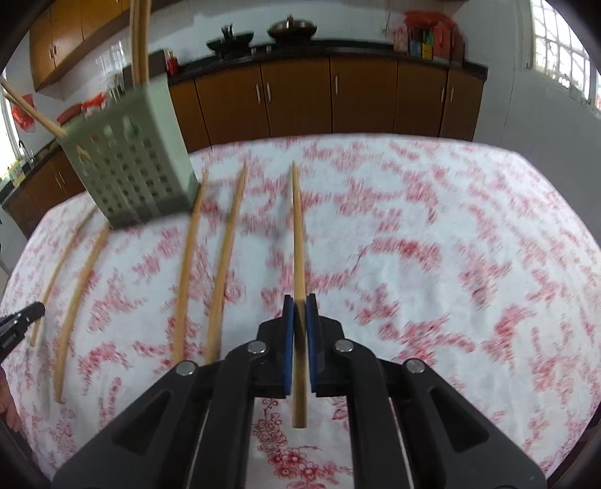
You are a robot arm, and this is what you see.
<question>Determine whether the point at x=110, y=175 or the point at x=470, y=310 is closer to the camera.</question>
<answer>The point at x=470, y=310</answer>
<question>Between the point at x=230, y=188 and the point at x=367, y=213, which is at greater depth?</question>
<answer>The point at x=230, y=188</answer>
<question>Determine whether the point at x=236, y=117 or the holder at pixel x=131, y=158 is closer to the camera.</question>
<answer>The holder at pixel x=131, y=158</answer>
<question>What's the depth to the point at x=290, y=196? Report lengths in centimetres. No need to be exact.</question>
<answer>23 cm</answer>
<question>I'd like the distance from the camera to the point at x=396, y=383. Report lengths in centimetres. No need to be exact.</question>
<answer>6 cm</answer>
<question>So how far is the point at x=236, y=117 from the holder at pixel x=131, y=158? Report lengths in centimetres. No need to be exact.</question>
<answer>121 cm</answer>
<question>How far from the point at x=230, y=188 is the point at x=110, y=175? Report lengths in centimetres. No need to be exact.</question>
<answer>14 cm</answer>
